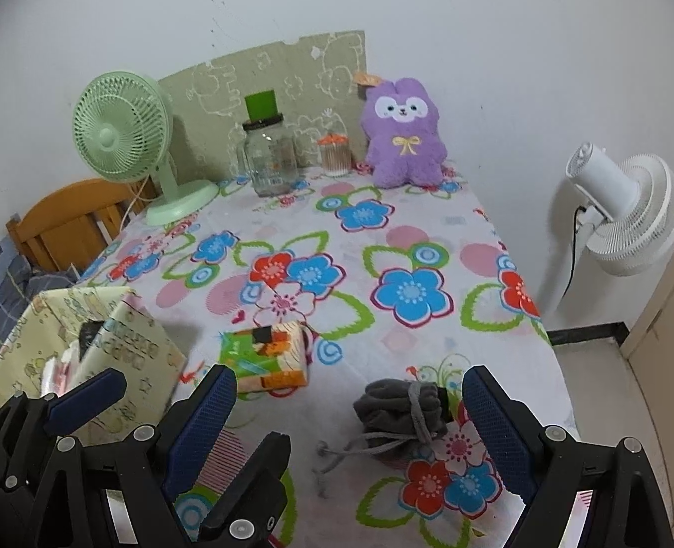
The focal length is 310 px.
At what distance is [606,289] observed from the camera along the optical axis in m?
0.775

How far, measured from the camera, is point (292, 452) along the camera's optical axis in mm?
191

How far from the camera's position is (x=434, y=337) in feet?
0.832

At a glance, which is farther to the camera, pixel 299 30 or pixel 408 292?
pixel 299 30

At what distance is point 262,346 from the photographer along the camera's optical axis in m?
0.240

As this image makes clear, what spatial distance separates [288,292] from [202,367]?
121 mm

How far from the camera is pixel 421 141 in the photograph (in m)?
0.458

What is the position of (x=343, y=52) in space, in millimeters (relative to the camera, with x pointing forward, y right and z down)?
(480, 8, -427)

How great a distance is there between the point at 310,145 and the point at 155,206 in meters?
0.359

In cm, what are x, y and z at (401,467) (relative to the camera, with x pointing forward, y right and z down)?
(17.3, 4.2, 12.8)

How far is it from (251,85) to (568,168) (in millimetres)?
670

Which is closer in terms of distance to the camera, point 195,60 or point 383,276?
point 383,276

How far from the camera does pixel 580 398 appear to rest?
78.2 centimetres

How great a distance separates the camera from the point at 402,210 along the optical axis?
0.432 m

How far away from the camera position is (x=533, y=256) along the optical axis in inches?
28.28

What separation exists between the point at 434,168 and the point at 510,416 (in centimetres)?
46.6

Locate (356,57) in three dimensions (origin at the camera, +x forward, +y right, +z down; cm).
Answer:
(48.4, 3.2, -41.7)

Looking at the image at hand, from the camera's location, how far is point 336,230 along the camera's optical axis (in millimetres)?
412

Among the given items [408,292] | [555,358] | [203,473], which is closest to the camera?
[203,473]

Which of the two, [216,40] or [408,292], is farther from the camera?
[216,40]

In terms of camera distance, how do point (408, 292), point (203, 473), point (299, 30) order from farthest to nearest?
1. point (299, 30)
2. point (408, 292)
3. point (203, 473)

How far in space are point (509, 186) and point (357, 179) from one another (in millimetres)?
368

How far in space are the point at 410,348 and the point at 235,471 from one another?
0.171m
